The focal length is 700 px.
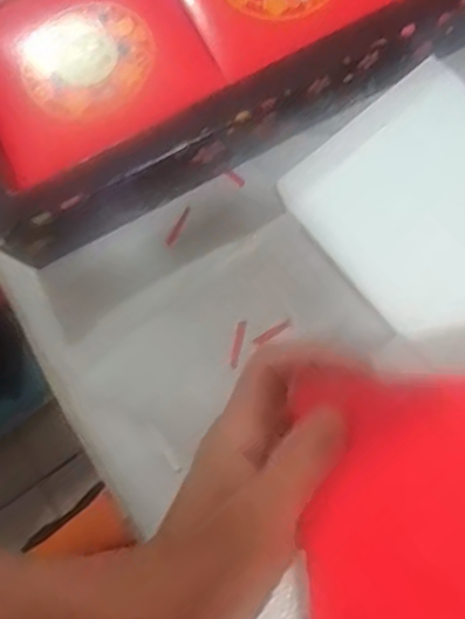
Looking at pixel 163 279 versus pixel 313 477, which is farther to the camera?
pixel 163 279

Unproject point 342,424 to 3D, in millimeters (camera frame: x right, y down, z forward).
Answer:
(39, 39, 254)

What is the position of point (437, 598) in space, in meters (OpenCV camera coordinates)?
(0.068, 0.093, 0.243)

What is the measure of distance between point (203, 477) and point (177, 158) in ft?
0.58

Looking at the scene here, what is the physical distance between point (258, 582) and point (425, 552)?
0.209 ft

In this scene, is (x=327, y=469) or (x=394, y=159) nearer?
(x=327, y=469)

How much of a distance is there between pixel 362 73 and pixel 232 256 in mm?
131

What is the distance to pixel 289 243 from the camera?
397 millimetres

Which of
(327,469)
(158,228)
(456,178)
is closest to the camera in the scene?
(327,469)

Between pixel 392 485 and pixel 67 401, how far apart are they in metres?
0.21

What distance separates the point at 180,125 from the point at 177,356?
0.413ft

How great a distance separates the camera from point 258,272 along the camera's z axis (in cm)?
39.9

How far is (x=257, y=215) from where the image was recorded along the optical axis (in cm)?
40.8

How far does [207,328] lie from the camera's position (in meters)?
0.40

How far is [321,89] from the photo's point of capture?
380 mm

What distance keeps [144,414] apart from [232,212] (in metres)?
0.12

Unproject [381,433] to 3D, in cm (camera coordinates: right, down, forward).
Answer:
(5.2, 4.1, 24.6)

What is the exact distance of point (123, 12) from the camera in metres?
0.40

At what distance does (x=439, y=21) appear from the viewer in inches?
14.58

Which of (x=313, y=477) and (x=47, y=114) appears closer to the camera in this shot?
(x=313, y=477)

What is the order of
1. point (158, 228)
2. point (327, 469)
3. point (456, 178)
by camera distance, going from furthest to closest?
point (158, 228), point (456, 178), point (327, 469)

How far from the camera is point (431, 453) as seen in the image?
0.784 ft

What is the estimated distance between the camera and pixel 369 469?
0.822ft
